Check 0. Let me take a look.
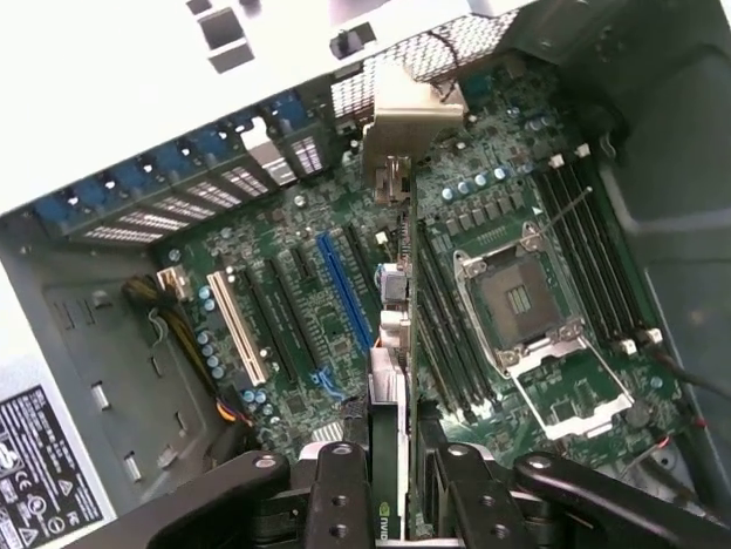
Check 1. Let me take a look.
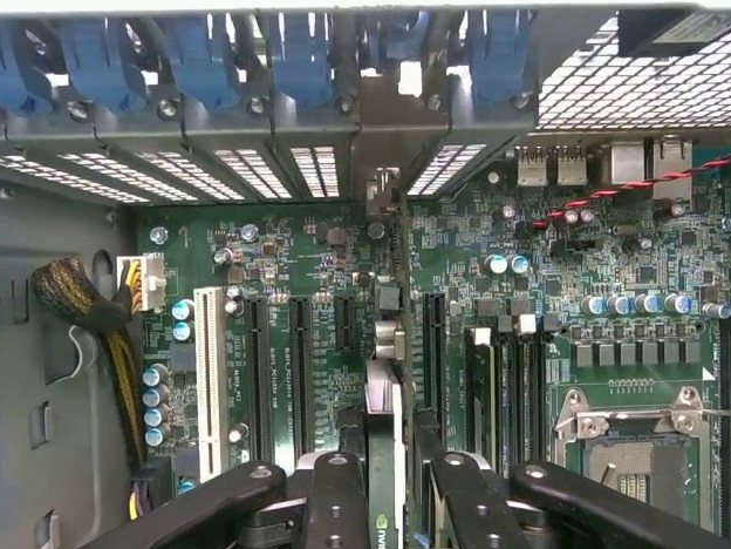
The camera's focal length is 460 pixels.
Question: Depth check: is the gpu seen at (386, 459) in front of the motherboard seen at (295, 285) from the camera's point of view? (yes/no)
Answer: Yes.

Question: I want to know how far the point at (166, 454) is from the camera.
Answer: 21.0 cm.

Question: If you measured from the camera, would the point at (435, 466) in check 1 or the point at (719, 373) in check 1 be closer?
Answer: The point at (435, 466) in check 1.

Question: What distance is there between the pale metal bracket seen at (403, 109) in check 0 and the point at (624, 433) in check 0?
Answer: 33.7 cm.

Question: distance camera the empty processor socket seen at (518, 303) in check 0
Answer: 34.2 cm.

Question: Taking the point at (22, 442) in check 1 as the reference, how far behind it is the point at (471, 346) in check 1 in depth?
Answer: 6.2 cm.

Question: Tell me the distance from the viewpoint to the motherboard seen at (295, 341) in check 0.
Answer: 33.9 cm.

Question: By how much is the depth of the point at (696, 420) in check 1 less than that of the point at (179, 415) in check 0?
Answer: 7.1 cm.

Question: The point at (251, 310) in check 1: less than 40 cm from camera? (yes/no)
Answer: Yes.

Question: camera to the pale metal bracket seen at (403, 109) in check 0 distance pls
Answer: 11.5 cm.

